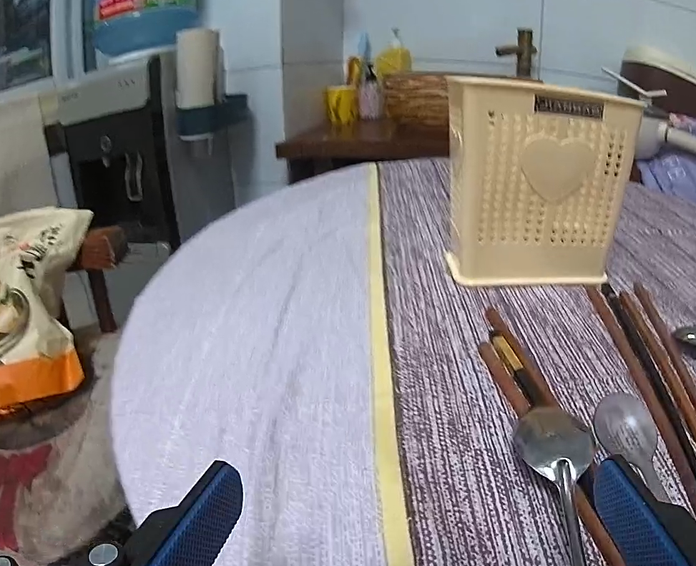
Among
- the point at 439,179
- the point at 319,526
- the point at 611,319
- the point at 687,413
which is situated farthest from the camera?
the point at 439,179

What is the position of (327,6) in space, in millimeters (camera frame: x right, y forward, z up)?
(-90, 1089, 798)

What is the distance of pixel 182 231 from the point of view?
3.090ft

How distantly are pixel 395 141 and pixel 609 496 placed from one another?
2.898 ft

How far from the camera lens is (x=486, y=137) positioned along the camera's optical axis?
27.1 centimetres

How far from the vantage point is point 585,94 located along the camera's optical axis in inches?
9.77

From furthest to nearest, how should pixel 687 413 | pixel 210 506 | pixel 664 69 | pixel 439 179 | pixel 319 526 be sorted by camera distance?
pixel 664 69, pixel 439 179, pixel 687 413, pixel 319 526, pixel 210 506

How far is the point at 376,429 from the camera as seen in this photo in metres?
0.207

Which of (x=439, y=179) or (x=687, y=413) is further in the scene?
(x=439, y=179)

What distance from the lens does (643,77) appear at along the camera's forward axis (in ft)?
2.672

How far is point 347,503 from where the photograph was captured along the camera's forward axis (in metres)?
0.169

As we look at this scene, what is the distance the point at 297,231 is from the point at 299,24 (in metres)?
0.800

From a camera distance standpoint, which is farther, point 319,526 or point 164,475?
point 164,475

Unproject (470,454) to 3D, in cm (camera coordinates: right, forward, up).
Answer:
(5.6, 18.7, -7.9)

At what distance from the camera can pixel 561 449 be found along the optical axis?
0.164 meters

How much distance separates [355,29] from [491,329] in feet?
4.073

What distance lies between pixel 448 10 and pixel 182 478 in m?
1.327

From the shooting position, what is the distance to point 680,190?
0.685 m

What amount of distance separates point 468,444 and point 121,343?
25.2 centimetres

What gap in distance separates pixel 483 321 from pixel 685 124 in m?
0.879

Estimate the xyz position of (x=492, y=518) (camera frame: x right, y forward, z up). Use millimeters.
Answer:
(58, 155, -97)

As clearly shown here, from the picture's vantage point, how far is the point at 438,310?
0.300m
